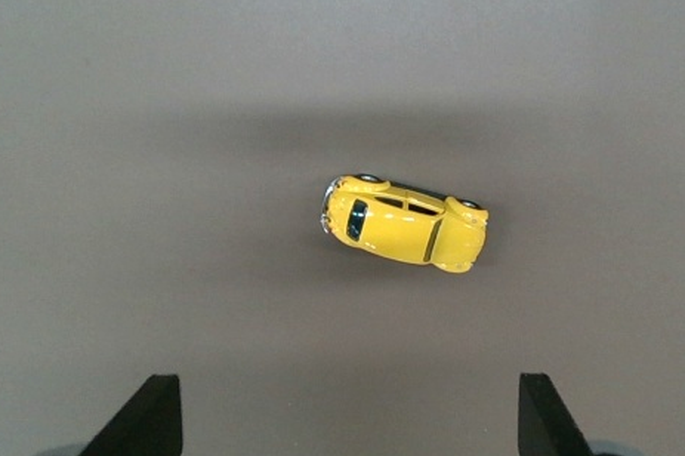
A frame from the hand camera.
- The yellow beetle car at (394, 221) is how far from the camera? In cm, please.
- 35.5 centimetres.
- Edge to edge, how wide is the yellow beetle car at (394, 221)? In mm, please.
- 48 millimetres.
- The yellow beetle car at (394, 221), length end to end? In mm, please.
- 107 millimetres.
